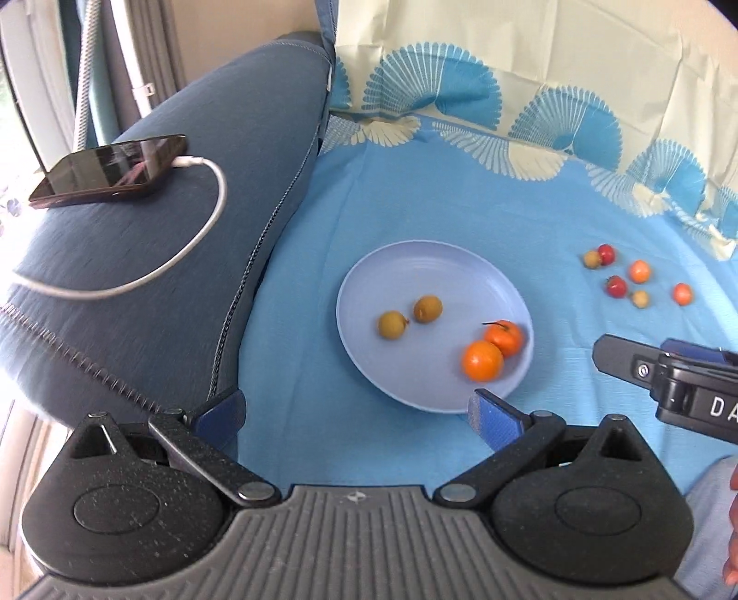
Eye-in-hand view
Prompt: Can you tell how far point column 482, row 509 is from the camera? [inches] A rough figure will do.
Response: 2 inches

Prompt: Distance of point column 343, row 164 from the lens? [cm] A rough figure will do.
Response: 49 centimetres

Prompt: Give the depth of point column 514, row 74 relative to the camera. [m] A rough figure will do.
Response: 0.46 metres

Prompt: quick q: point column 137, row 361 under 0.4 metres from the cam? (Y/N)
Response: Y

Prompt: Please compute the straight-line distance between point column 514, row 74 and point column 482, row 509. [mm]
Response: 667 millimetres

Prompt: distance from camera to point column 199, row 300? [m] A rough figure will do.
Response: 0.24 metres

